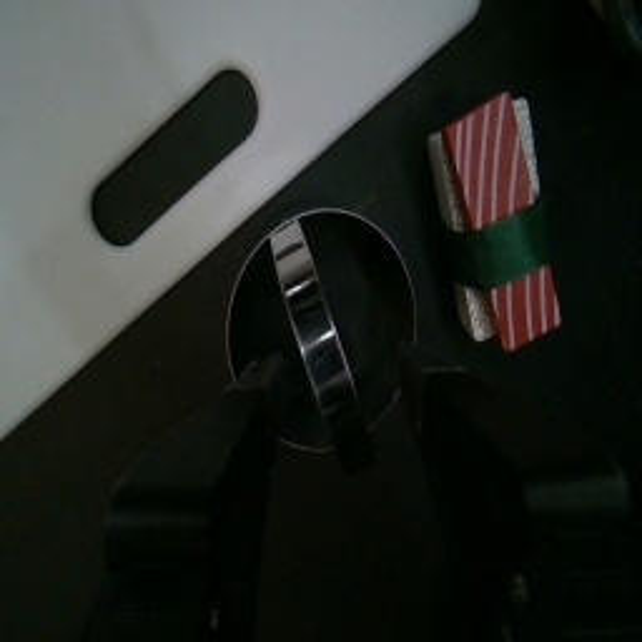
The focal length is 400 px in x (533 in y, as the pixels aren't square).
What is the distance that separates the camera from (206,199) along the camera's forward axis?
0.167 metres

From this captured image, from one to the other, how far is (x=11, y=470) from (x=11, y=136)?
110 millimetres

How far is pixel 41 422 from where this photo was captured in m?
0.175

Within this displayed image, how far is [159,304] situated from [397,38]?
13.3cm

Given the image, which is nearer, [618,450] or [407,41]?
[407,41]

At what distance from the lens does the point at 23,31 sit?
0.490 ft

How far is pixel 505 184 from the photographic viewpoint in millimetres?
155

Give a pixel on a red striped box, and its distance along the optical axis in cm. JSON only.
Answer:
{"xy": [500, 221], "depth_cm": 15.8}

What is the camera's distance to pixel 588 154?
18.6 cm

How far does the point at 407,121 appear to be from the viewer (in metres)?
0.174

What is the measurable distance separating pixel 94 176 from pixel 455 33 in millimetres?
159

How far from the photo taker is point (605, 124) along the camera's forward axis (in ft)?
0.604

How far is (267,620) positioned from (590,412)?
0.194 m

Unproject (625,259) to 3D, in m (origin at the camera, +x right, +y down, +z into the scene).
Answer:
(0.153, -0.023, 0.197)

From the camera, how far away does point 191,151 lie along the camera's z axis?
0.163 meters

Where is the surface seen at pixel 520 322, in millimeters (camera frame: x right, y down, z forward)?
(85, 1, 169)

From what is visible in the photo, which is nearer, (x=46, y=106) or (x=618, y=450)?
(x=46, y=106)
